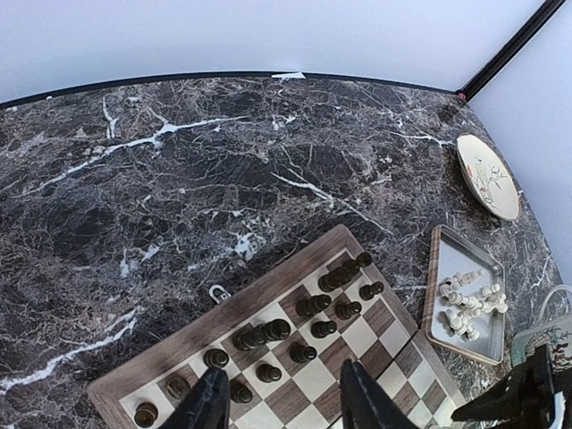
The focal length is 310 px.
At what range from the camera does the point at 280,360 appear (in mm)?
236

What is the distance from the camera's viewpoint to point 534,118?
57.3 cm

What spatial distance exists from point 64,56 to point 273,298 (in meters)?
0.373

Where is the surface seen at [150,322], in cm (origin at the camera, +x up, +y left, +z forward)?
(-9.2, 11.0, 23.8)

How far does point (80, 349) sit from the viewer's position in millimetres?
205

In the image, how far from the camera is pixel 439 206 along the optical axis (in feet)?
1.411

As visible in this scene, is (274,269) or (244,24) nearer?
(274,269)

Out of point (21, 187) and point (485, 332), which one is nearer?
point (21, 187)

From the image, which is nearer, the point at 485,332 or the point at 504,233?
the point at 485,332

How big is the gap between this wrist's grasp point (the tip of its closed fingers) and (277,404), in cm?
16.0

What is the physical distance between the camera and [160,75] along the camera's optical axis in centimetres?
37.8

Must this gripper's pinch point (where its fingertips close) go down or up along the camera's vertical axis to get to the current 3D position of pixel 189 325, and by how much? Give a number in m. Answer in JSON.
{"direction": "down", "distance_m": 0.033}

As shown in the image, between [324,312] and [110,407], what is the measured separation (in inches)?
7.89

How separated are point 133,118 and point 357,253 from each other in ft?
0.965

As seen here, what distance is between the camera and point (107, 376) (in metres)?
0.185

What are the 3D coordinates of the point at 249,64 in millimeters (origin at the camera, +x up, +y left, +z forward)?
(231, 43, 431)

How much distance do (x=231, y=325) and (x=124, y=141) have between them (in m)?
0.226

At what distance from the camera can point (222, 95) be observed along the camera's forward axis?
381 millimetres

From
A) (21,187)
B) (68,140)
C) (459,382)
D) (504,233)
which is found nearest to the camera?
(21,187)

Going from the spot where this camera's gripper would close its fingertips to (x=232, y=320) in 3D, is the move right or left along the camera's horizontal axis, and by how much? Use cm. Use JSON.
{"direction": "left", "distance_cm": 3.9}

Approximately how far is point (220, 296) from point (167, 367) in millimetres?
84

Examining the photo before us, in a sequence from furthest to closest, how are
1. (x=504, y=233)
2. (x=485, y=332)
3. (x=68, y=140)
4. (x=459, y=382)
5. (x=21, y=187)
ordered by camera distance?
(x=504, y=233), (x=485, y=332), (x=459, y=382), (x=68, y=140), (x=21, y=187)

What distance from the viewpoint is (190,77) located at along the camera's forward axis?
0.377 meters

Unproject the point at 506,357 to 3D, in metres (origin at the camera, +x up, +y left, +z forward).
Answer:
(-0.220, -0.355, 0.350)

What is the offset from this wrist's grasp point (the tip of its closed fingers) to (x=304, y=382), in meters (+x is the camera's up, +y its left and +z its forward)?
(-0.087, -0.020, 0.140)

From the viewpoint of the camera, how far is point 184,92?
0.361m

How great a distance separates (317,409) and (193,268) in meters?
0.168
